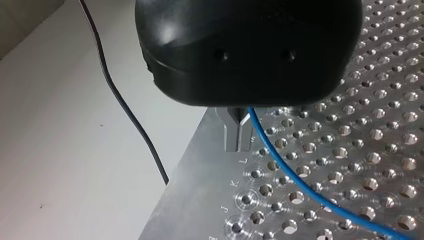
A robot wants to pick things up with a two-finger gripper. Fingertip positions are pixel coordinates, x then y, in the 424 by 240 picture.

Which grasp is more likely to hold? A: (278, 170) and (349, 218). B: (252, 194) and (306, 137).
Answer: B

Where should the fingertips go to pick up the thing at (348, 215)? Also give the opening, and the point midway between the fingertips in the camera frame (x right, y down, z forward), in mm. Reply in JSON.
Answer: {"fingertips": [[297, 210], [323, 177]], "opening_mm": 29, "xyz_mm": [60, 40, 190]}

